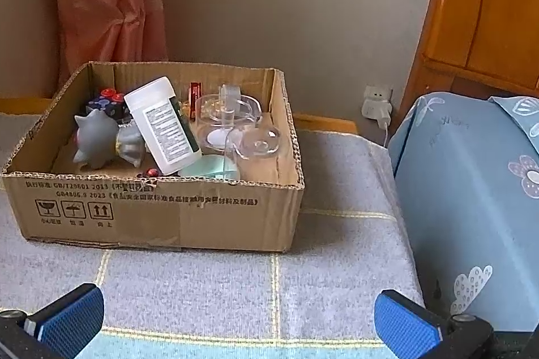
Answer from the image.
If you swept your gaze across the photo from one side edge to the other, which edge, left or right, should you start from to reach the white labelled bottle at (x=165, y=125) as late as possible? right
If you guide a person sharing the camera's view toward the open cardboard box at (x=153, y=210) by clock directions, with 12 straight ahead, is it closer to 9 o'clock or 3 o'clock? 9 o'clock
